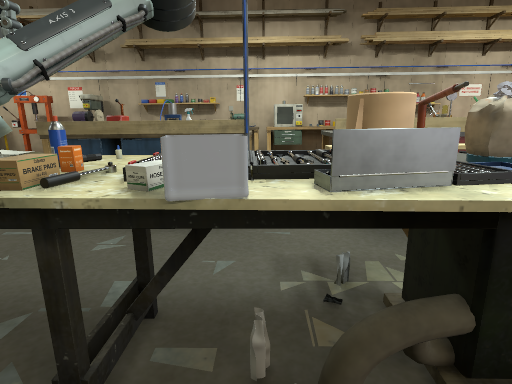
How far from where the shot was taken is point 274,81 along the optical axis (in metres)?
6.223

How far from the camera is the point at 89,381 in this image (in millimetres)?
982

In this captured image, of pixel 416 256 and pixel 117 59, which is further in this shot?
pixel 117 59

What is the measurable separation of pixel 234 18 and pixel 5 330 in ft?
19.560

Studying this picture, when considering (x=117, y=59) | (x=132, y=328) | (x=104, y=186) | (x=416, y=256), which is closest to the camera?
(x=104, y=186)

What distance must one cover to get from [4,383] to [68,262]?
30.69 inches

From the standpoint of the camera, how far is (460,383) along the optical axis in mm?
1142

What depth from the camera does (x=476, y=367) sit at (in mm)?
1123

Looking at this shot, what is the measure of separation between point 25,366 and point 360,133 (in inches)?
63.96

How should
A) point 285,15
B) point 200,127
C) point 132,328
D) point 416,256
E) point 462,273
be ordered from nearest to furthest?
point 462,273, point 132,328, point 416,256, point 200,127, point 285,15

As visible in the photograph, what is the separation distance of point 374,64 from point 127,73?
4.933 meters

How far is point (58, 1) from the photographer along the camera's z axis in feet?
19.678

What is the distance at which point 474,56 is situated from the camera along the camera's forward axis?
6020 mm

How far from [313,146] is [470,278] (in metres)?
5.558

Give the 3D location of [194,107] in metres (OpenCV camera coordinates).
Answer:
(-1.266, -1.739, 6.379)

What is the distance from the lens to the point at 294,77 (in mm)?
6196

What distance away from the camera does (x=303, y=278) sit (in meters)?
2.028

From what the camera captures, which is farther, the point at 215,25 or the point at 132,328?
the point at 215,25

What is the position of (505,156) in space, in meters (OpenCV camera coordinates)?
(0.857, -0.122, 1.065)

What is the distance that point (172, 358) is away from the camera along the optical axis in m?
1.357

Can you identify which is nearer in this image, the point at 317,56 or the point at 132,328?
the point at 132,328

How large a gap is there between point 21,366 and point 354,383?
53.64 inches

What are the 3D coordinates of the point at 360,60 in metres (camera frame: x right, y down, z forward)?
(2.054, -2.584, 6.092)
